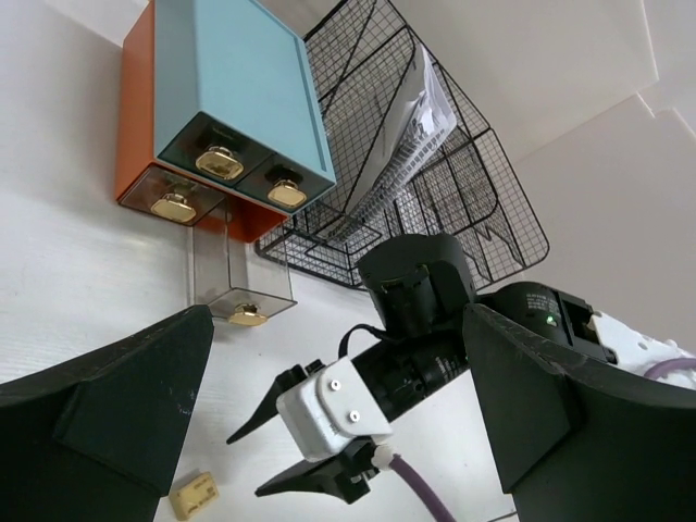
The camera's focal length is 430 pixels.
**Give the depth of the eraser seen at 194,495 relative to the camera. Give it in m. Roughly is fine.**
0.33

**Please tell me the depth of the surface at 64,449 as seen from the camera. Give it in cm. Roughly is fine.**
7

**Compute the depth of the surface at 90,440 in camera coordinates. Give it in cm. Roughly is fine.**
8

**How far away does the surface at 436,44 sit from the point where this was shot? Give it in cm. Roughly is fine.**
73

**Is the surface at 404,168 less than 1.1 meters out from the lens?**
yep

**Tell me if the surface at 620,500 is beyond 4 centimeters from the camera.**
yep

